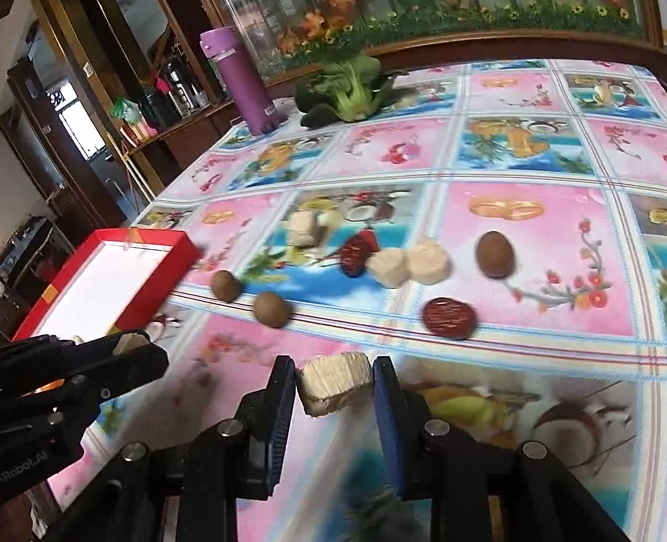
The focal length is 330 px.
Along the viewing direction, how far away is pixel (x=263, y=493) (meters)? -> Pixel (x=263, y=493) sits about 0.062 m away.
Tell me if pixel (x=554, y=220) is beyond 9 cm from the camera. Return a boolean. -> True
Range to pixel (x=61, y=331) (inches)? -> Around 11.5 in.
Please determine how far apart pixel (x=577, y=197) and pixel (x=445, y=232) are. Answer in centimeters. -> Just about 10.6 cm.
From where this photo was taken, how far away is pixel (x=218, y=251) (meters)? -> 0.292 m or so.
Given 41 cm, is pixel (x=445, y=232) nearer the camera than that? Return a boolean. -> True
